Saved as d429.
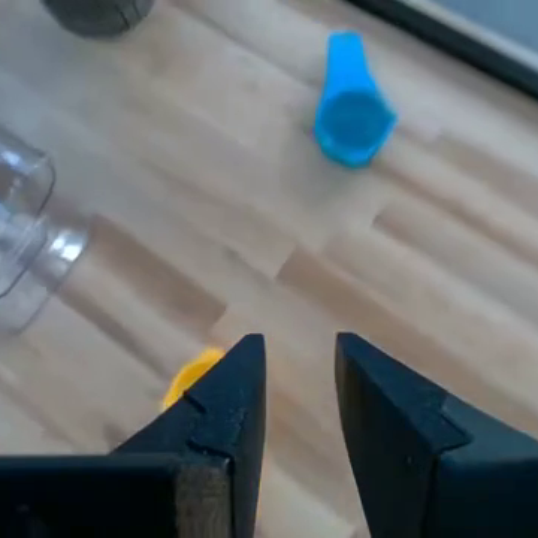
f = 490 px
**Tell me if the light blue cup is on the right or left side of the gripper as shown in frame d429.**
Right.

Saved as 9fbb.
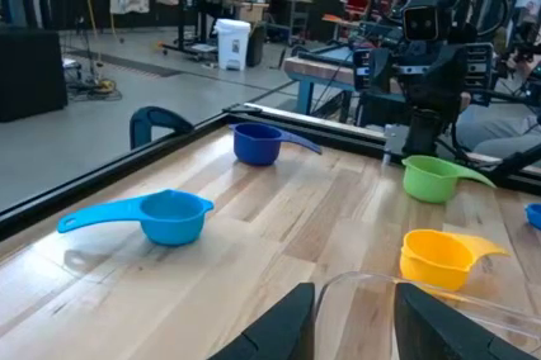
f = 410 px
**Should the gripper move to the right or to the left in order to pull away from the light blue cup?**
Right.

